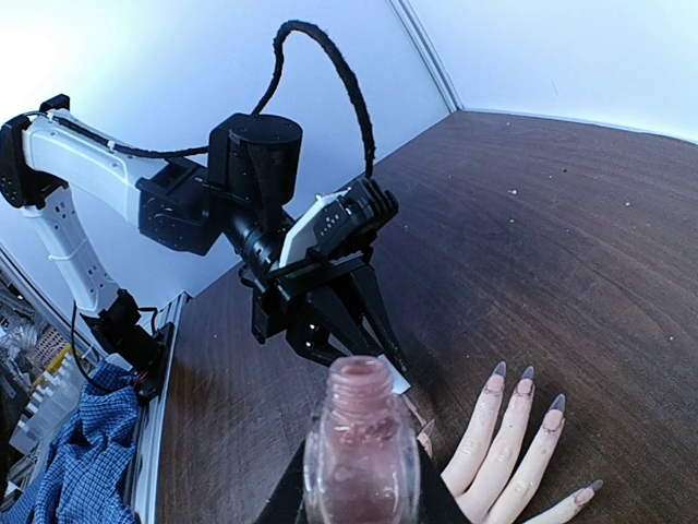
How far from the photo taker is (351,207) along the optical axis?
202 millimetres

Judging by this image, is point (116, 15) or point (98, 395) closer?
point (98, 395)

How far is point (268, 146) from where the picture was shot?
25.0 centimetres

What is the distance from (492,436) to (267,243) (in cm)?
20.8

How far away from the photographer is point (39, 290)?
0.627 m

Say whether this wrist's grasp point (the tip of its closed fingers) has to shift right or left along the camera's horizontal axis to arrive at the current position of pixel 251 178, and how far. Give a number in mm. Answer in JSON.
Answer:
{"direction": "left", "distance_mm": 79}

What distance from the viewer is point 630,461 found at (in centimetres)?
14.5

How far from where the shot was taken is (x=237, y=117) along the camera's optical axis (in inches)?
10.74

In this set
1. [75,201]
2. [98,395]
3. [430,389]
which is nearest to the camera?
[430,389]

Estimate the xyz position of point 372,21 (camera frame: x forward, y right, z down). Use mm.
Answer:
(662, 38, -496)

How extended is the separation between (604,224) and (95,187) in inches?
18.90

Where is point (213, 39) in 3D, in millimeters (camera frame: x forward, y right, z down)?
(579, -266, -414)

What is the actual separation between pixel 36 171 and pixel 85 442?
40.6 centimetres

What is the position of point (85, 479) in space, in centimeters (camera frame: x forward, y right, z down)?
(31.5, -33.0, 27.0)

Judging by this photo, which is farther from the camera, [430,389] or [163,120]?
[163,120]

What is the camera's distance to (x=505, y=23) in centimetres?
46.5

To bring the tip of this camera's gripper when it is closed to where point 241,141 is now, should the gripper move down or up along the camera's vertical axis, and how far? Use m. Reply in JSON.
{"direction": "up", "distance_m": 0.139}

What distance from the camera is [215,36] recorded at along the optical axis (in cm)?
57.7

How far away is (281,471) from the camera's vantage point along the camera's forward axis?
272 mm

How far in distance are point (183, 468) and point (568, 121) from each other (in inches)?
26.26

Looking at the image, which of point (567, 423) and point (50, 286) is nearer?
point (567, 423)

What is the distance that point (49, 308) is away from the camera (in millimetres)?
639

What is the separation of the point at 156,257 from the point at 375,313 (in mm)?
621

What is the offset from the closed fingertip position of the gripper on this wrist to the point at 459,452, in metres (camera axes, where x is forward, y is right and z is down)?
(0.095, 0.059, 0.055)

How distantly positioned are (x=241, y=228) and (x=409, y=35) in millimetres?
639

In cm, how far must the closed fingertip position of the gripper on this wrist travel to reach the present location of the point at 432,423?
17.0

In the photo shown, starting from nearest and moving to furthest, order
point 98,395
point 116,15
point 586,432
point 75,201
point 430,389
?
point 586,432, point 430,389, point 98,395, point 116,15, point 75,201
